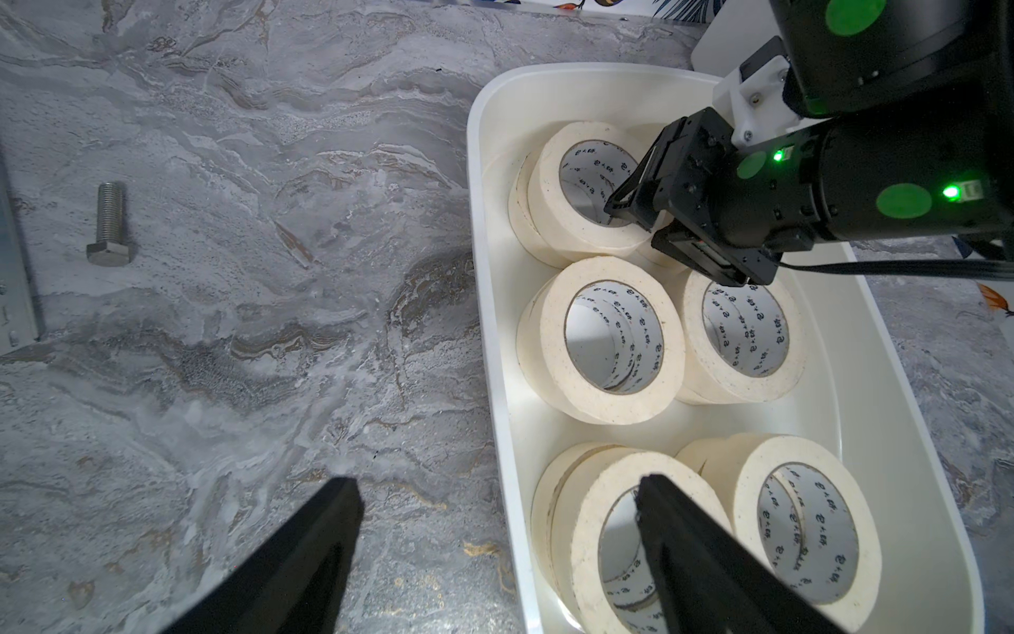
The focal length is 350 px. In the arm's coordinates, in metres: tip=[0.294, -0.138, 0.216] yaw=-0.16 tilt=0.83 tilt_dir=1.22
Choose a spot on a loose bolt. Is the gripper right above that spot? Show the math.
Loose bolt: pixel (109, 225)
Where the gripper would land: (447, 455)
Gap right in the image ≈ -0.265 m
Gap up in the image ≈ 0.157 m
Image right, in the arm's axes = (cos(yaw), sin(yaw)) = (cos(-0.16), sin(-0.16)) = (0.987, -0.159)
Image up, in the arm's axes = (-sin(yaw), cos(yaw)) = (0.159, 0.987)
Move = gap right × image right + gap up × image up = -0.265 × (0.987, -0.159) + 0.157 × (0.159, 0.987) = (-0.237, 0.197) m
Goal = tip + move = (0.294, -0.138) + (-0.237, 0.197) = (0.057, 0.059) m
Distance to move = √((-0.237)² + 0.197²) = 0.308 m
Lined up (within 0.02 m)? 0.308 ≥ 0.02, so no
